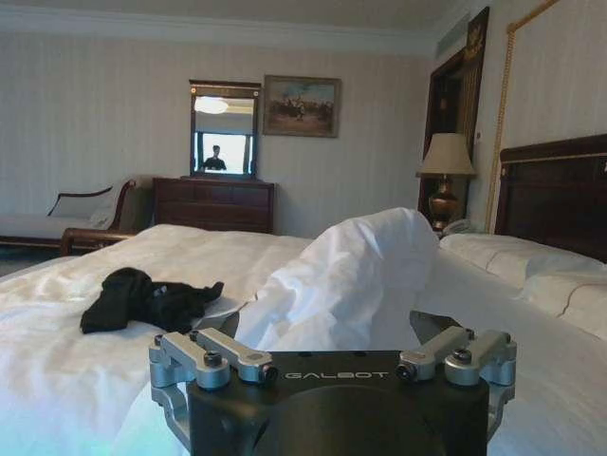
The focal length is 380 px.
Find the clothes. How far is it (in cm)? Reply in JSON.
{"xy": [146, 299], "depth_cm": 83.7}
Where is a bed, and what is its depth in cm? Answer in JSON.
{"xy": [57, 362], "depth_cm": 62.4}
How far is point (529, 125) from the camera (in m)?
2.173
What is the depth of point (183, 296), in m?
0.859
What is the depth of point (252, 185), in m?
3.584
